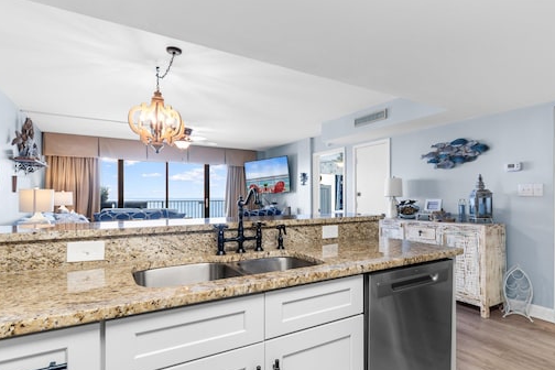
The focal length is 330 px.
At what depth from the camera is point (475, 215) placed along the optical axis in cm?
339

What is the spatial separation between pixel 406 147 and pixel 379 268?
3.54m

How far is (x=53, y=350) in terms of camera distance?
890 millimetres

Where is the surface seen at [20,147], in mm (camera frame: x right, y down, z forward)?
(-3284, -478, 4549)

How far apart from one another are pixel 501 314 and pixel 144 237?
349cm

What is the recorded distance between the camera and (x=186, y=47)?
273 centimetres

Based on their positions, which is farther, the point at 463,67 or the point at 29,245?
the point at 463,67

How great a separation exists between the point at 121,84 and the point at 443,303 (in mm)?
3616

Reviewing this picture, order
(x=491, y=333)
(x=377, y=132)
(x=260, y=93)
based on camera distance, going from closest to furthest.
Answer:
(x=491, y=333) < (x=260, y=93) < (x=377, y=132)

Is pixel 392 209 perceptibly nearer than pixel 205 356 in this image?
No

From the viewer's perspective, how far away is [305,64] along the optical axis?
237 cm

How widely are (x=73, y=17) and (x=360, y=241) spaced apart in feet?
7.89

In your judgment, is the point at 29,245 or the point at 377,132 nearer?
the point at 29,245

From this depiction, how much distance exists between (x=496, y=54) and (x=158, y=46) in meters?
2.47

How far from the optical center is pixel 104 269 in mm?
1441

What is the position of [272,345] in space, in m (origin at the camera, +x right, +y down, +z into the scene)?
(-0.02, 0.59, 1.20)

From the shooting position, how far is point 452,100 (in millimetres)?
3059

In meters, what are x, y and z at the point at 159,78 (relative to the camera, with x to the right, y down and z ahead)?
(-1.16, -1.05, 3.41)

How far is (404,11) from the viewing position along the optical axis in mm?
1661

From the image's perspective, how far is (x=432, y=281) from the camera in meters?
1.59

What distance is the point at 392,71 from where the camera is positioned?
2422 mm

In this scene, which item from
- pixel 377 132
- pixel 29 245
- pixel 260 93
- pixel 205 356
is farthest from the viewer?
pixel 377 132

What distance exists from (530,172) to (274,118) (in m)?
3.31
